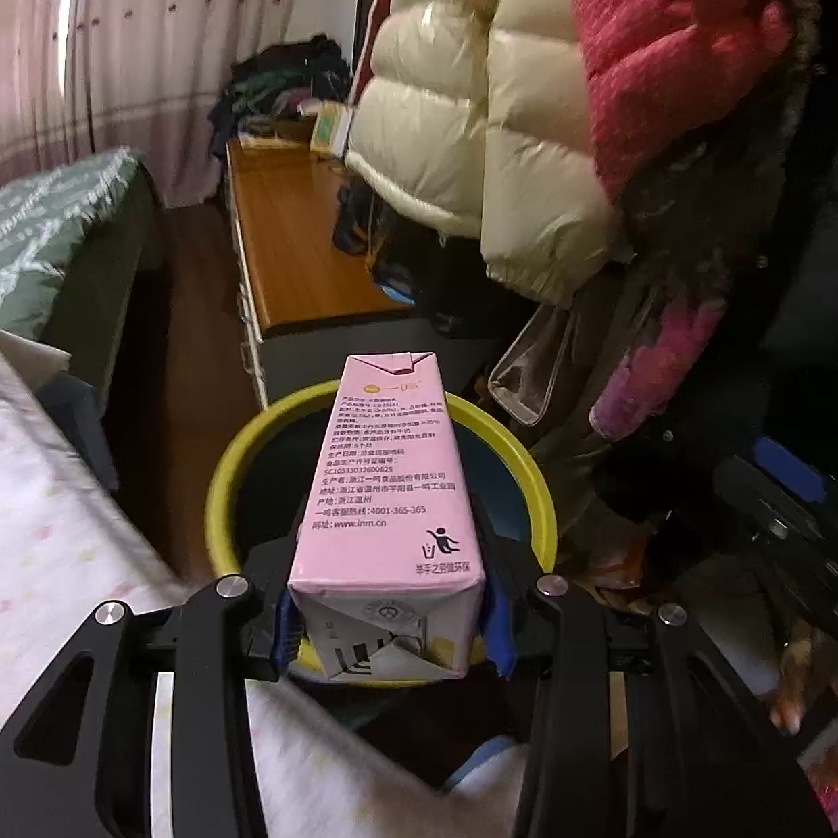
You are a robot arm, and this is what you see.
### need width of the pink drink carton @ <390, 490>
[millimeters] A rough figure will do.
Best guess: 40 millimetres.

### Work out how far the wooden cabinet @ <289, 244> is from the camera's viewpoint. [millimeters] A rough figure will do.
I'd say 780 millimetres.

